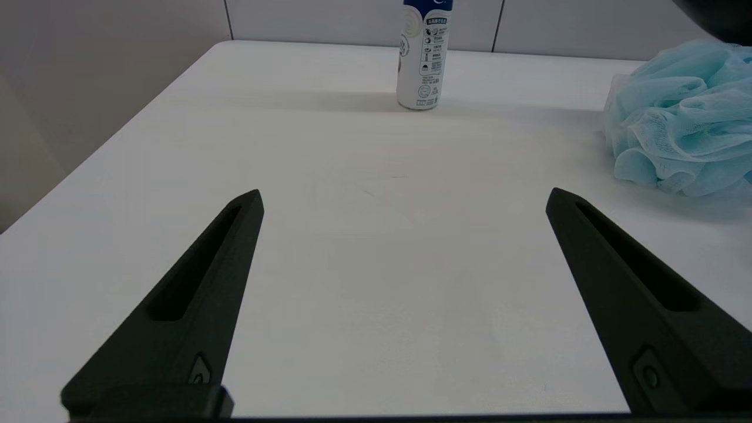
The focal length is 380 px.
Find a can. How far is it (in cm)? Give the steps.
Pixel: (424, 39)
Edges: (399, 51), (446, 56)
Span in the image = √((446 − 399)² + (56 − 51)²) = 47 px
Real span ≈ 5.2 cm
Distance = focal length × real span ÷ span in the image = 380 × 5.2 ÷ 47 = 42.0 cm
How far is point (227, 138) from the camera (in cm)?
38.3
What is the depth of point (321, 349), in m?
0.21
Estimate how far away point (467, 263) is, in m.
0.26
